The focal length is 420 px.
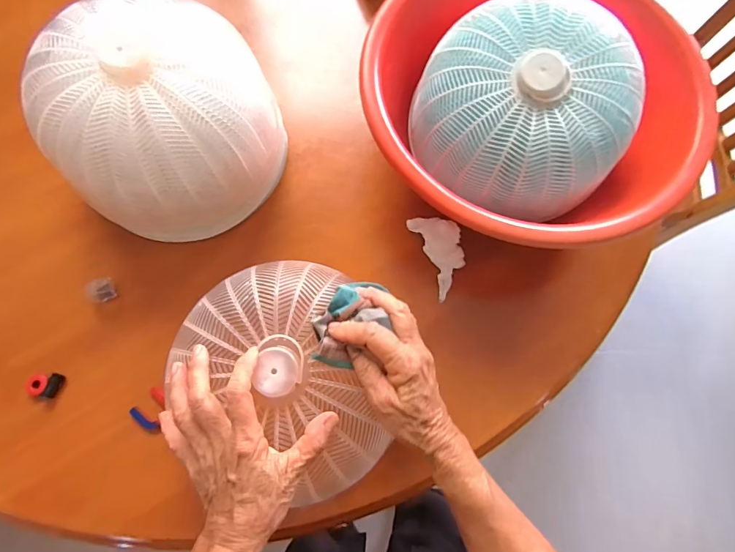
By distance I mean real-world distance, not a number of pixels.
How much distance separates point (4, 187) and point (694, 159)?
79.3 cm

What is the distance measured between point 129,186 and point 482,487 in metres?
0.412

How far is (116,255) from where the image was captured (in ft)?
1.659

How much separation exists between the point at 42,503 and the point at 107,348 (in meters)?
0.162

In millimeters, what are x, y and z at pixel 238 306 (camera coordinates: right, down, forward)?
(-117, 27, 380)

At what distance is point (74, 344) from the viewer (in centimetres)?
47.4

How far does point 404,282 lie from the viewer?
502 millimetres

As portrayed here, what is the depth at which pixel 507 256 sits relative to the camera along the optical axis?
19.13 inches

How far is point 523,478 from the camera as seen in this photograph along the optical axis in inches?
53.97

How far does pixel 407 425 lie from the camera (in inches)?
13.15

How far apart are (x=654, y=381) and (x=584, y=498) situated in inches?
17.07

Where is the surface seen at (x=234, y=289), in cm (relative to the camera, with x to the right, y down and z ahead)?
(-12.5, 1.2, 39.5)

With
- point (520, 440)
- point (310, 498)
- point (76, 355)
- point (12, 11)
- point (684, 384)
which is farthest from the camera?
point (520, 440)

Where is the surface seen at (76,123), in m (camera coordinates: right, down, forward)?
(-0.256, -0.135, 0.366)

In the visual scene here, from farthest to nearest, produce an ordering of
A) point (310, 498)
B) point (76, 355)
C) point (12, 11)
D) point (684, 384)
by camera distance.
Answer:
point (684, 384)
point (12, 11)
point (76, 355)
point (310, 498)

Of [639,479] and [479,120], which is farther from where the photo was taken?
[639,479]

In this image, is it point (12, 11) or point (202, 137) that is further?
point (12, 11)

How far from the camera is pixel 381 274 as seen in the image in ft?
1.668

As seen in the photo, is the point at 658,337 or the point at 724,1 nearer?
the point at 724,1

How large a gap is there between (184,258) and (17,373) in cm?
21.0

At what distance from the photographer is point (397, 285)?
0.504 meters

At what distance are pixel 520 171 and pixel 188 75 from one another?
33.9 cm

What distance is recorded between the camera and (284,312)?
37.6 cm
